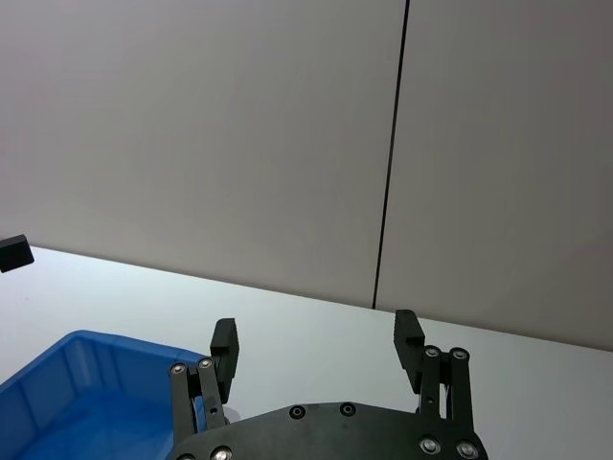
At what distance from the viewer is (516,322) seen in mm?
517

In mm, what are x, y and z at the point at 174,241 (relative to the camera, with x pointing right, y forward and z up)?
(-222, 645, -20)

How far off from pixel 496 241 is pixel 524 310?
109 millimetres

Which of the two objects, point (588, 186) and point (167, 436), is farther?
point (588, 186)

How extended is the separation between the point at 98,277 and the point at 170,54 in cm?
37.9

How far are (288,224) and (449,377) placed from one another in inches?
17.21

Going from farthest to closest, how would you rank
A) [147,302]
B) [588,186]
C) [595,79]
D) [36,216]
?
[36,216] → [147,302] → [588,186] → [595,79]

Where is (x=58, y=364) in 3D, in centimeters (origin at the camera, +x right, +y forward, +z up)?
(-24.5, 37.2, -13.4)

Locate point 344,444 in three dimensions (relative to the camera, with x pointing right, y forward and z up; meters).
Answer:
(0.011, 0.100, -0.057)

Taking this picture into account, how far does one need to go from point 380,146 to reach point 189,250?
36.3 cm

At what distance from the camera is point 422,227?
1.668 ft

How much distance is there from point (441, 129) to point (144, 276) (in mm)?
516

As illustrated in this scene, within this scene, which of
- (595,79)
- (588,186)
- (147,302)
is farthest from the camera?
(147,302)

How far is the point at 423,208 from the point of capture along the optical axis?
1.636 ft

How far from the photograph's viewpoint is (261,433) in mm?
104

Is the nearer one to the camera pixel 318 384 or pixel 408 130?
pixel 318 384

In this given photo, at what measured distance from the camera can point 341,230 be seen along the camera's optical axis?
545 millimetres

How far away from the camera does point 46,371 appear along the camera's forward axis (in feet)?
1.18

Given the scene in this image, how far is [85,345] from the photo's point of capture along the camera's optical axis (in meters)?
0.39

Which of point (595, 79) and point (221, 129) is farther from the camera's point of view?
point (221, 129)

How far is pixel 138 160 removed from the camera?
607mm

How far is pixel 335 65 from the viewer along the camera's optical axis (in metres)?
0.47

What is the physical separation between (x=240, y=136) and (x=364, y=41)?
0.681ft
